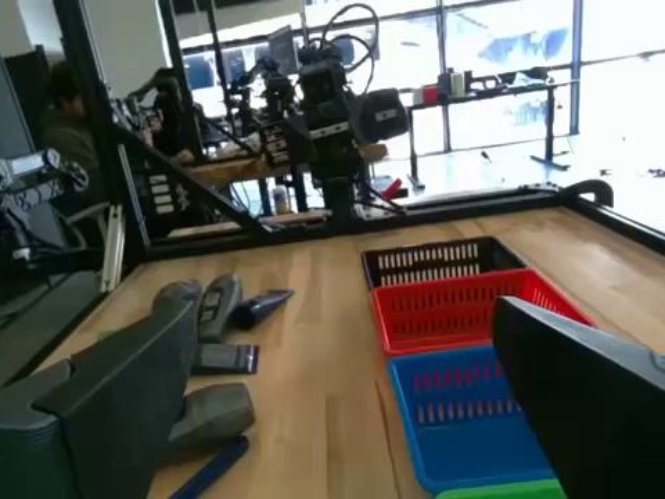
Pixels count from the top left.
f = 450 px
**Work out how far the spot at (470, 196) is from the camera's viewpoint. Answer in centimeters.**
82.3

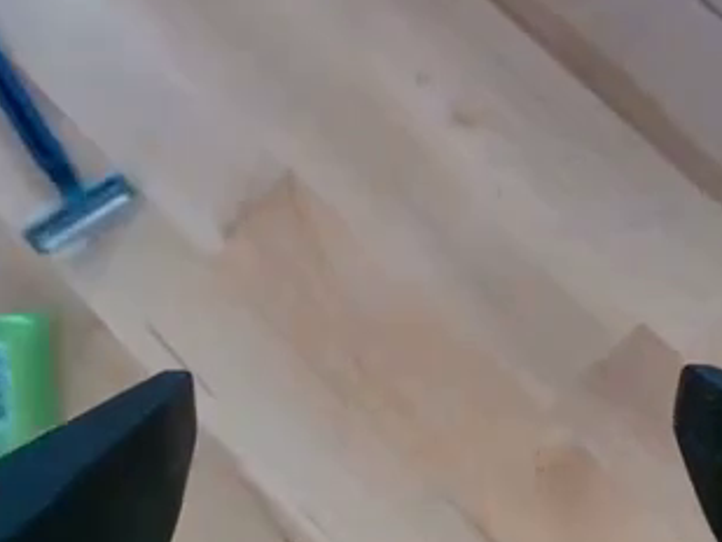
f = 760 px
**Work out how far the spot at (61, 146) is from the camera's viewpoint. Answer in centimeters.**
28.9

